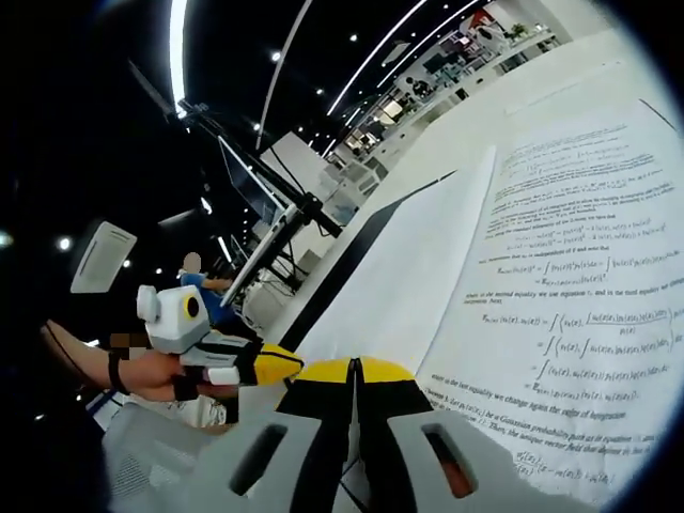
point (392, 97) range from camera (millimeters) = 4424
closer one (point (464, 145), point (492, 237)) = point (492, 237)
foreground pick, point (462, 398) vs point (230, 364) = point (462, 398)
